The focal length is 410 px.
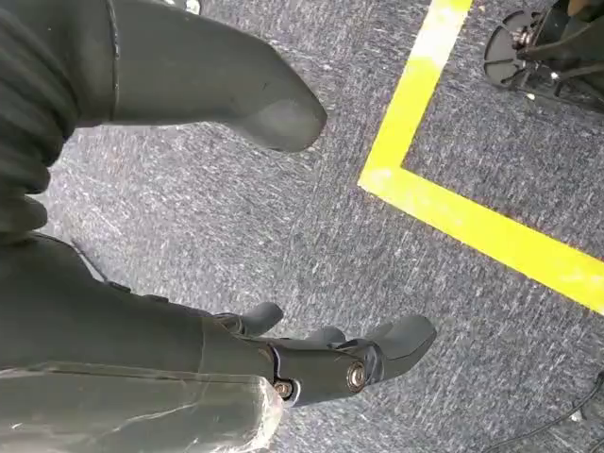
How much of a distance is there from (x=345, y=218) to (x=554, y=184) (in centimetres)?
33.5

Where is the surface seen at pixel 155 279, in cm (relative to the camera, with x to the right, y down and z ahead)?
(-37.8, 13.8, 108.0)

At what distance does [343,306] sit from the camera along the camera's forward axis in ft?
2.46

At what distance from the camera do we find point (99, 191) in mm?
1209

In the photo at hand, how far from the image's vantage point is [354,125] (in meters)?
0.71

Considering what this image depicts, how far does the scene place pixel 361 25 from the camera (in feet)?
2.27

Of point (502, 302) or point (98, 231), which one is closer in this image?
point (502, 302)

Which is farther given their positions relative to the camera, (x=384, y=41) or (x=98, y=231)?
(x=98, y=231)

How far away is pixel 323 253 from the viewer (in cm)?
76.7

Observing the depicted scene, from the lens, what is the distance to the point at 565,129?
52.5 cm

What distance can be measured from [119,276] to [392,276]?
82.9 centimetres

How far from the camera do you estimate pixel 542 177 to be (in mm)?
547

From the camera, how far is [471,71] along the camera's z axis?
0.59 meters

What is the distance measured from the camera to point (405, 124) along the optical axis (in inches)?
25.91

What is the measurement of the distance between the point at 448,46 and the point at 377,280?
39.2 centimetres

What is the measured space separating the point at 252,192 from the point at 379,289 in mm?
337

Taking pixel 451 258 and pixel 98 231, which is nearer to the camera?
pixel 451 258

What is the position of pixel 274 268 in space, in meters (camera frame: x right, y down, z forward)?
(-0.055, 0.086, 0.839)

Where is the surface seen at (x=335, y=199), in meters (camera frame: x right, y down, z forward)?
(0.062, -0.049, 0.745)

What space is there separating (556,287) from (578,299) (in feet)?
0.10

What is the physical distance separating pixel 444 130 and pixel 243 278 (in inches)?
20.10
